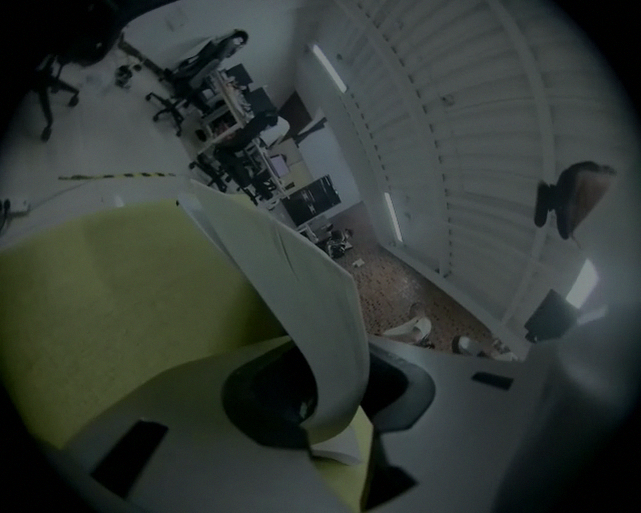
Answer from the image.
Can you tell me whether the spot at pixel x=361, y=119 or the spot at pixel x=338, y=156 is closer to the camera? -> spot at pixel x=361, y=119
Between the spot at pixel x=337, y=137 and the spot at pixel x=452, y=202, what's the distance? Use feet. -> 9.8
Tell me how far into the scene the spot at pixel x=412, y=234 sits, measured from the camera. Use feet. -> 10.8
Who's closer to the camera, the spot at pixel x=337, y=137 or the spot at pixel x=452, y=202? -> spot at pixel x=452, y=202
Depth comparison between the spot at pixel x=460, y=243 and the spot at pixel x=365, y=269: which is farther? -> spot at pixel x=365, y=269
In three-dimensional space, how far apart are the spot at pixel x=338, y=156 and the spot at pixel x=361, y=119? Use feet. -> 15.4
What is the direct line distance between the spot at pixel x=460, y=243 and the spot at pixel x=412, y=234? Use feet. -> 4.3
